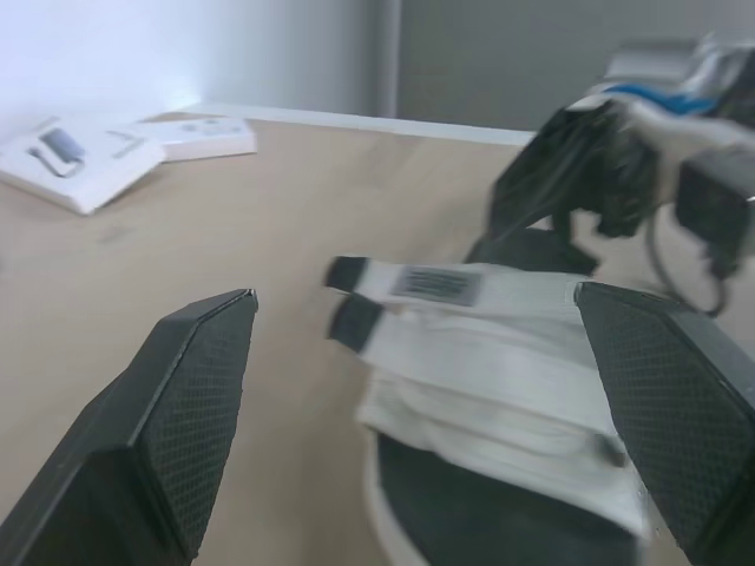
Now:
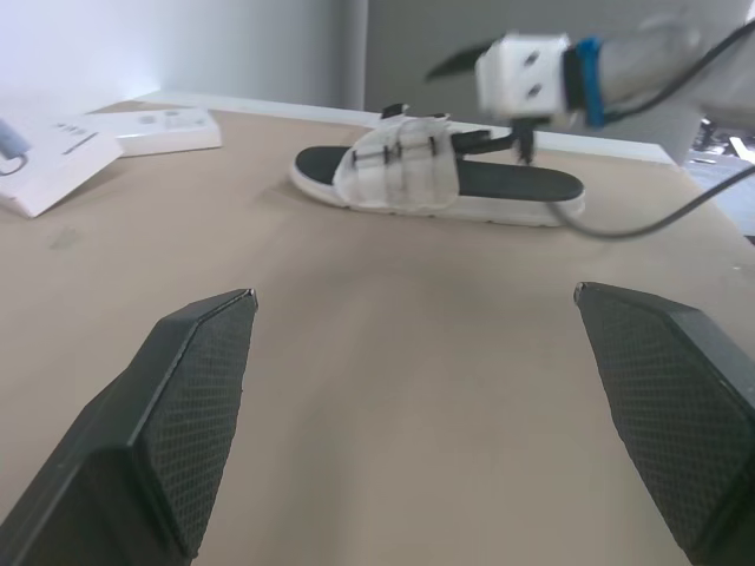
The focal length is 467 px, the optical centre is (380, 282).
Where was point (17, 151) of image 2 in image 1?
[72, 155]
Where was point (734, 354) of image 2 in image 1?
on the gripper
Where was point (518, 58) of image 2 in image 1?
moved
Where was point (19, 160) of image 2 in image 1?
[74, 164]
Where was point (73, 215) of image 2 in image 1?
[121, 214]
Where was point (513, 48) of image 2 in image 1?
moved
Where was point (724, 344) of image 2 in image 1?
on the gripper
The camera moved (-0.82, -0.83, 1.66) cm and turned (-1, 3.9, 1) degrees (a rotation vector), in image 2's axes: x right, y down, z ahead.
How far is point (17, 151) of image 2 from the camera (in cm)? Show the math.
Match in image 1: (72, 155)
Lens distortion: small
Without the rotation = (72, 155) rotated by (1, -3.9, -1) degrees = (20, 146)
Disparity in y = 146 − 151 = -5 px, too small to triangulate
Depth ≈ 38.1 cm
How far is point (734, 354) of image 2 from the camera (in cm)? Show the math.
Match in image 1: it moves with the camera, so can't triangulate
Depth ≈ 6.5 cm
